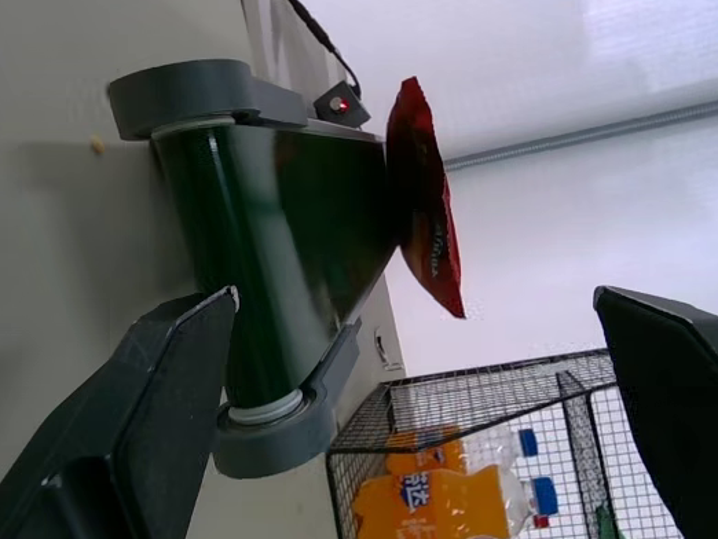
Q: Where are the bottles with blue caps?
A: They are inside the black wire basket.
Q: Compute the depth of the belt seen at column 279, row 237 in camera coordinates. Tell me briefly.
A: The belt seen at column 279, row 237 sits about 0.149 m away.
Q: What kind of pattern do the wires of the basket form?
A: Grid
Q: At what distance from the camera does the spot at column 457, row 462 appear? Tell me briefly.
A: The camera is 0.447 m from the spot at column 457, row 462.
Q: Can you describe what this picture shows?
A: A gripper's dark fingers frame a small green conveyor belt with a red packet on it, beside a wire basket holding orange-labelled bottles.
